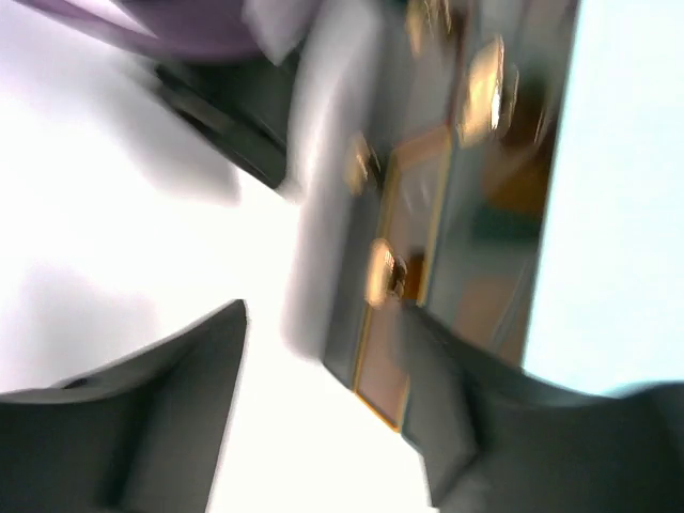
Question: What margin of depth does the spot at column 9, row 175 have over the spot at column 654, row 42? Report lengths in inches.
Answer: 4.9 inches

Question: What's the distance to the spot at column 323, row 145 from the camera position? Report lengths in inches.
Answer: 14.4 inches

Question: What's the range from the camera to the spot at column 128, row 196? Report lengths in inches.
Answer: 12.5 inches

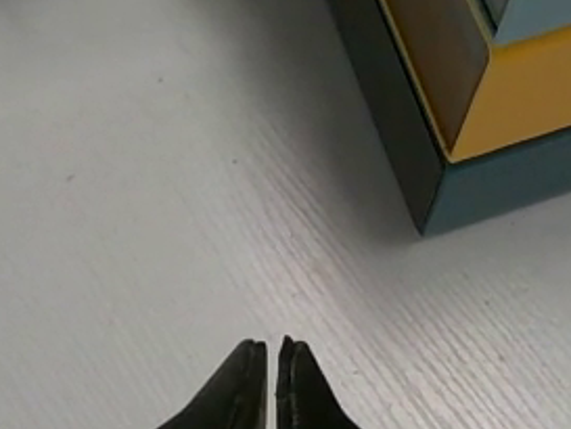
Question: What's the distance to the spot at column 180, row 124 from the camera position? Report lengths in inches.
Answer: 14.5 inches

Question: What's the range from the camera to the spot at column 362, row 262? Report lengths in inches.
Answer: 13.6 inches

